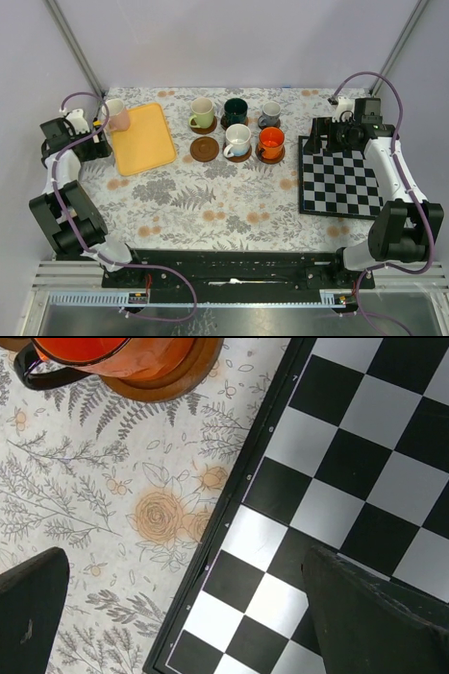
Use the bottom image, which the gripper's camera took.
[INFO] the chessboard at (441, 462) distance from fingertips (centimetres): 19
